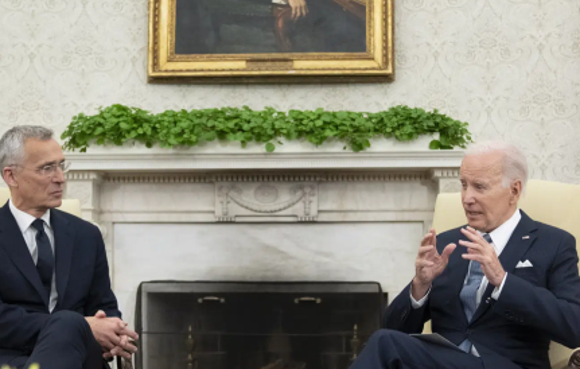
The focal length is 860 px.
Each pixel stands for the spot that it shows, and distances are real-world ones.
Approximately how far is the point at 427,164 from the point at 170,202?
1.53m

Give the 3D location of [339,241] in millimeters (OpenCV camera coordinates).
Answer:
(297, 342, 5152)

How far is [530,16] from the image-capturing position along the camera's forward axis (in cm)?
550

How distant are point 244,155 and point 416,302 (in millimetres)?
2046

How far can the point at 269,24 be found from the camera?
561 cm

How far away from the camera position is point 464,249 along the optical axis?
327 centimetres

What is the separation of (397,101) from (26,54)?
2.42 metres

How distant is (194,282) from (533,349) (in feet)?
8.50

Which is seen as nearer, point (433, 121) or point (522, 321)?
point (522, 321)

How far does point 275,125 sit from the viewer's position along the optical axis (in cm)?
492

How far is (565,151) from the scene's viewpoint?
5.39 meters

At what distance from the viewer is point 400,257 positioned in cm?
509

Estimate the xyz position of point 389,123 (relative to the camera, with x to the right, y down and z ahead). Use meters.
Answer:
(0.56, -0.35, 4.93)

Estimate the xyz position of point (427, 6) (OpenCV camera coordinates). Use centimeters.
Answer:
(88, -114, 560)

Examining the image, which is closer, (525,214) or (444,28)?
(525,214)

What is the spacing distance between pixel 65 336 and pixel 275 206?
2475 millimetres

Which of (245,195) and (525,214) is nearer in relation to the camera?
(525,214)

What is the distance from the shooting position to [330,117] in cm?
496

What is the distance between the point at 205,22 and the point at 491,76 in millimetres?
1856

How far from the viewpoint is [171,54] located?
18.3ft

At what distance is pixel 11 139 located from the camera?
3.30 m
